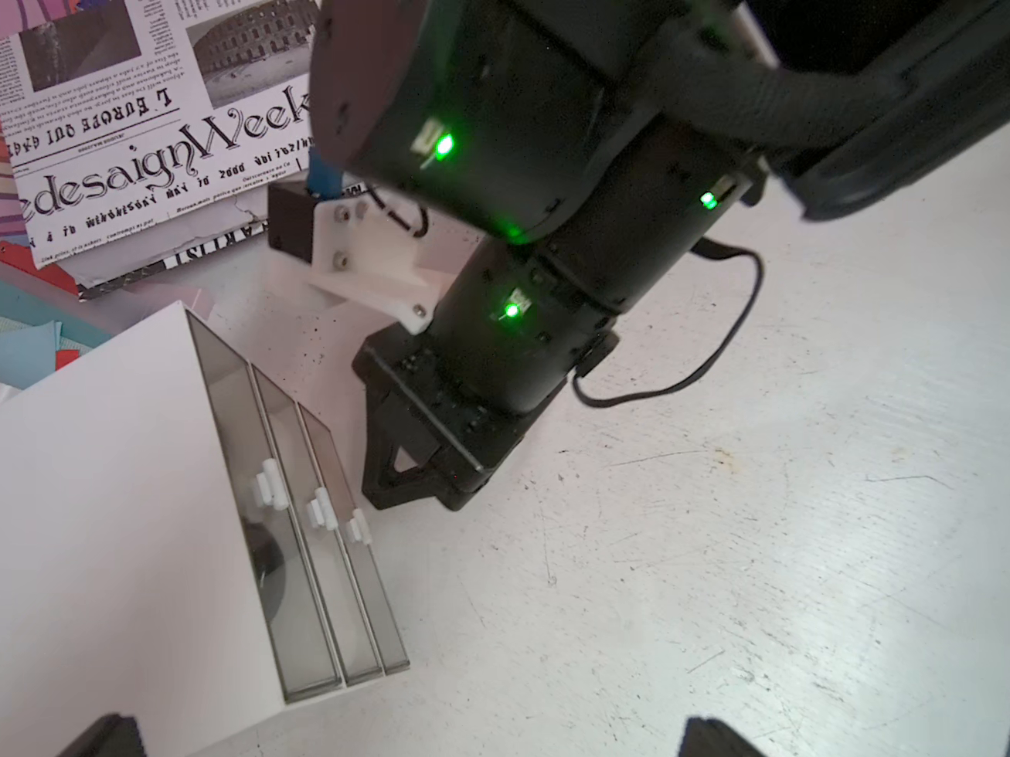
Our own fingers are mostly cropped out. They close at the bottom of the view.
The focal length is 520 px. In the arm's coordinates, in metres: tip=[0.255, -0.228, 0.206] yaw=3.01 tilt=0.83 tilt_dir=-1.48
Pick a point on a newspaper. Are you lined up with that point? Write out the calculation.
Newspaper: pixel (151, 98)
Going straight down, the gripper lands at: (519, 681)
Offset right in the image ≈ -0.227 m
Offset up in the image ≈ 0.355 m
Image right, in the arm's axes = (cos(yaw), sin(yaw)) = (cos(3.01), sin(3.01)) = (-0.991, 0.131)
Image up, in the arm's axes = (-sin(yaw), cos(yaw)) = (-0.131, -0.991)
Move = offset right × image right + offset up × image up = -0.227 × (-0.991, 0.131) + 0.355 × (-0.131, -0.991) = (0.178, -0.382) m
Target = tip + move = (0.255, -0.228) + (0.178, -0.382) = (0.433, -0.610) m
Length of the move = √(0.178² + (-0.382)²) = 0.421 m
Lined up (within 0.02 m)? 0.421 ≥ 0.02, so no
